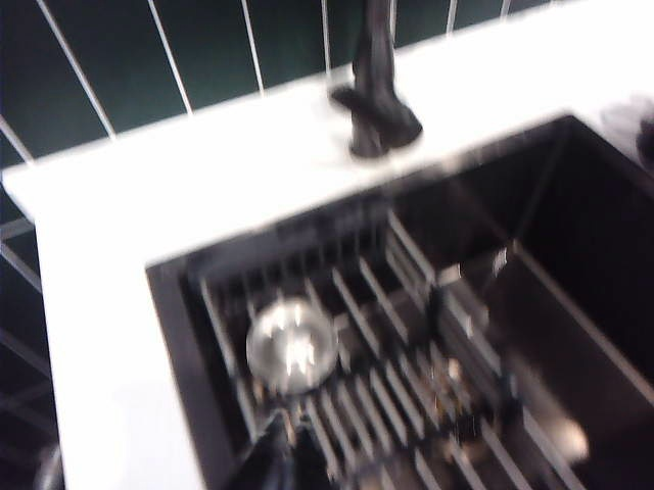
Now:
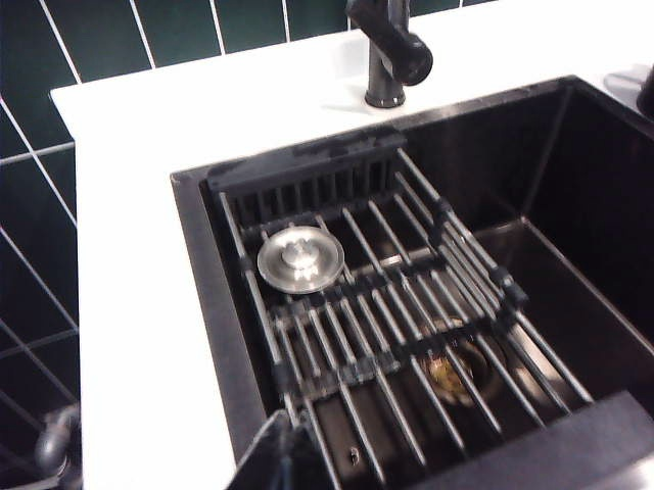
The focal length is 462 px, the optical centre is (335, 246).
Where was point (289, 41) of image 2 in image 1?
[263, 90]
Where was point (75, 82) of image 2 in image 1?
[23, 160]
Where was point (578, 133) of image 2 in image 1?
[574, 175]
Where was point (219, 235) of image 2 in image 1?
[203, 341]
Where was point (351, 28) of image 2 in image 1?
[329, 68]
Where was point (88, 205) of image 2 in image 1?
[56, 311]
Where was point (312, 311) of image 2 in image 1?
[308, 408]
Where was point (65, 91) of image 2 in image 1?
[18, 177]
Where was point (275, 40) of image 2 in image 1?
[247, 89]
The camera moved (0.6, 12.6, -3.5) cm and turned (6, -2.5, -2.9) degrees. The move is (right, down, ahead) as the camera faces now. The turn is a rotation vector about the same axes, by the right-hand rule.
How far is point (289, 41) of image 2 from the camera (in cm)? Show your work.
Same point in image 1: (263, 90)
Lens distortion: small
Without the rotation = (263, 90) rotated by (-6, 2.5, 2.9) degrees = (292, 140)
Disparity in y = 140 - 41 = 99 px
Pixels from centre = 140 - 246 = -106 px
Depth = (focal length * move down - pixels from centre * move ahead) / disparity = (462 * 12.6 - (-106) * (-3.5)) / 99 = (5821.2 - 371) / 99 = 5450.2 / 99 = 55.1 cm
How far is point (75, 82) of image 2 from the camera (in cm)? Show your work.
Same point in image 1: (23, 160)
Lens distortion: small
Without the rotation = (23, 160) rotated by (-6, 2.5, 2.9) degrees = (59, 196)
Disparity in y = 196 - 82 = 114 px
Pixels from centre = 196 - 246 = -50 px
Depth = (focal length * move down - pixels from centre * move ahead) / disparity = (462 * 12.6 - (-50) * (-3.5)) / 114 = (5821.2 - 175) / 114 = 5646.2 / 114 = 49.5 cm
